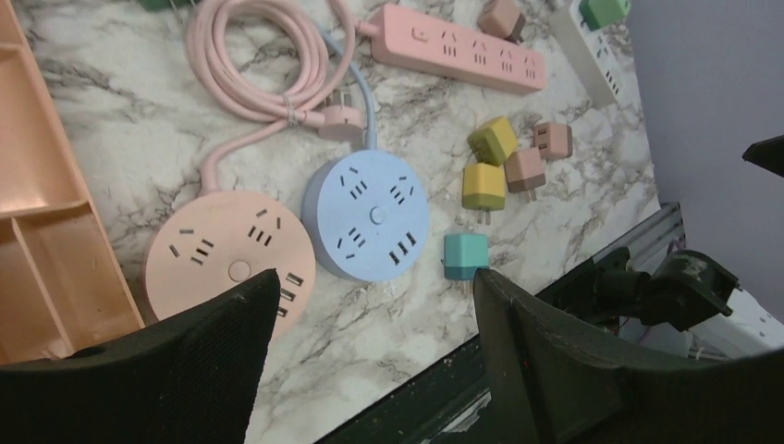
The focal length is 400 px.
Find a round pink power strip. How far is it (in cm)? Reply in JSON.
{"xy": [235, 235], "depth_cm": 26.3}
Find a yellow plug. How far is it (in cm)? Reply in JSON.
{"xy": [483, 176], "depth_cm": 40.7}
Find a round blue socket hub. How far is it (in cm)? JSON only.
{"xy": [366, 213], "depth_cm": 32.2}
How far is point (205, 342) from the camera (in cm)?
8.9
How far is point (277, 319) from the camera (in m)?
0.28
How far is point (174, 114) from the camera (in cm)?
27.0
